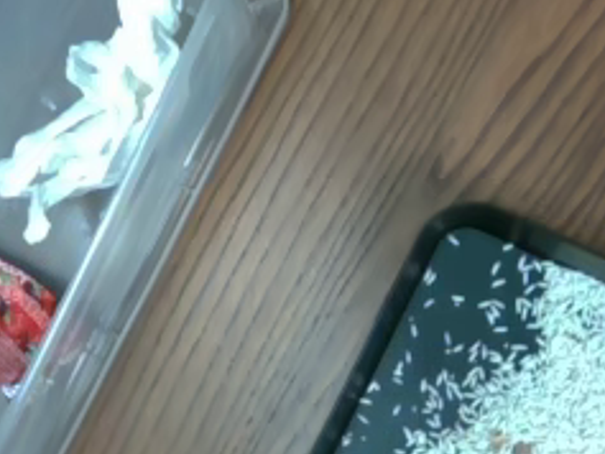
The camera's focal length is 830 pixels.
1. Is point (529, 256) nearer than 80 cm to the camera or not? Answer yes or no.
yes
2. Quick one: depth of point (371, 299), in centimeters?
41.5 cm
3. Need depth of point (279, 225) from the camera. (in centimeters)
42.3 cm
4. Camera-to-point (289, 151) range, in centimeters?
42.3 cm
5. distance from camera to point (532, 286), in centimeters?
40.2 cm
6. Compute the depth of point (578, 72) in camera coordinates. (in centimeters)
40.7 cm
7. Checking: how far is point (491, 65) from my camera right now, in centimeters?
41.2 cm
